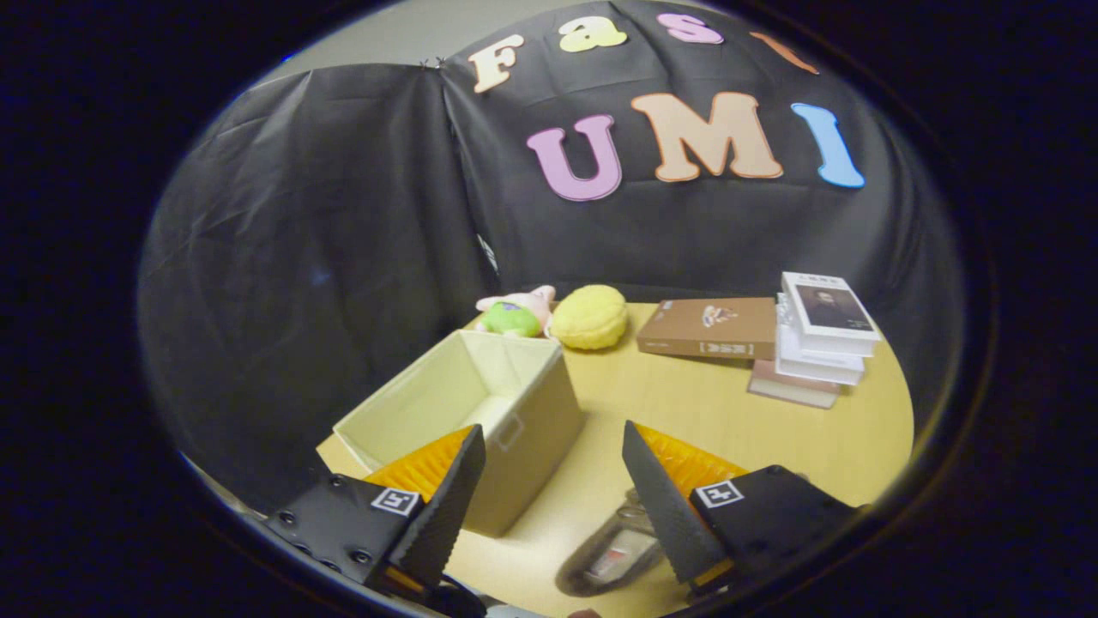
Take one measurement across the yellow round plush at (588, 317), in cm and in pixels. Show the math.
Physical span ≈ 15.5 cm
Edges: (552, 317), (626, 317)
Apparent span = 626 - 552 = 74 px
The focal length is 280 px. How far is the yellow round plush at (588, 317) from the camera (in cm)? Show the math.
Distance from the camera = focal length * physical span / apparent span = 280 * 15.5 / 74 = 58.6 cm
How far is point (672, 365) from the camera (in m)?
0.489
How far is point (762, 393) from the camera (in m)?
0.353
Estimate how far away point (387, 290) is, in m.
0.730
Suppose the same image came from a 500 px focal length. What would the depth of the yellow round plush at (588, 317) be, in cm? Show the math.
Distance from the camera = focal length * physical span / apparent span = 500 * 15.5 / 74 = 104.7 cm
